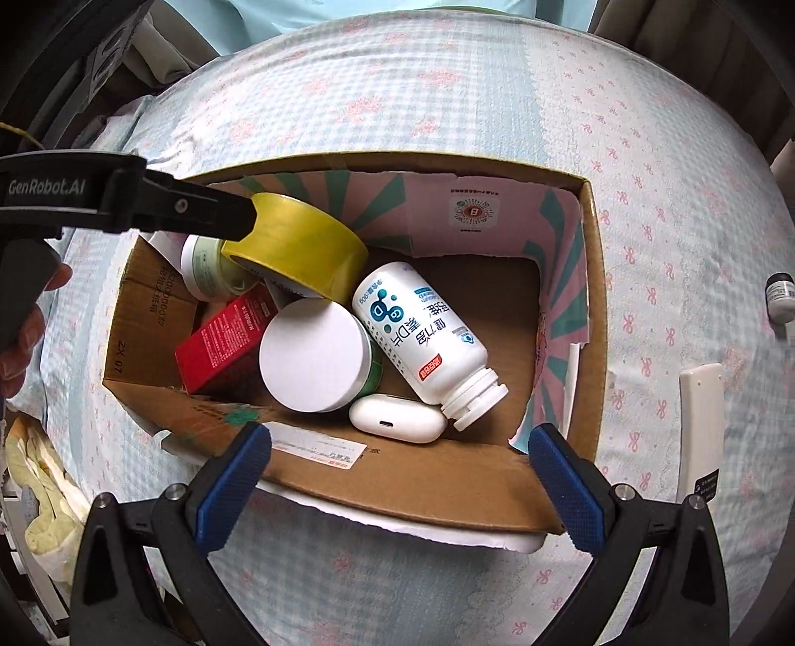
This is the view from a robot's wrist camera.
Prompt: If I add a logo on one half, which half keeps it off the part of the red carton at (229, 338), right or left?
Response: right

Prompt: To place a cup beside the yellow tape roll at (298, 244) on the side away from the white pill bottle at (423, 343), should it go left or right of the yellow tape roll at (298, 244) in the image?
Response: left

